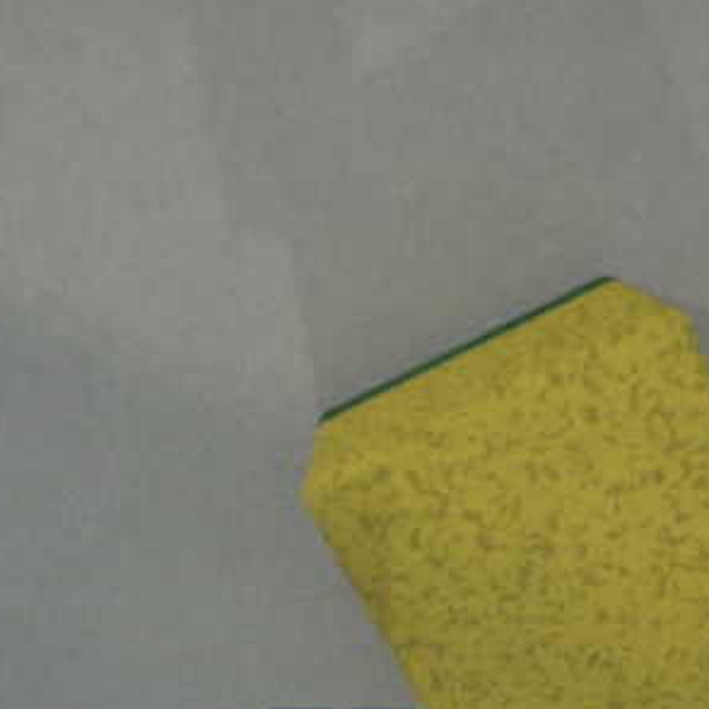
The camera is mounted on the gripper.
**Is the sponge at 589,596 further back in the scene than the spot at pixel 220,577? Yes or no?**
no

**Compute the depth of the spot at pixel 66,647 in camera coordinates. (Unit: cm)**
Roughly 17.7 centimetres from the viewpoint.

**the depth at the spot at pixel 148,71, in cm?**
The camera is 14.9 centimetres from the spot at pixel 148,71.

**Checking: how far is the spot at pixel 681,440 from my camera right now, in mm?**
Its depth is about 121 millimetres.

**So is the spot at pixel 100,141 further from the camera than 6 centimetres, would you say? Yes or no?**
yes

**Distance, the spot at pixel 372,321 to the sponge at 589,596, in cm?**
It's about 6.5 centimetres.

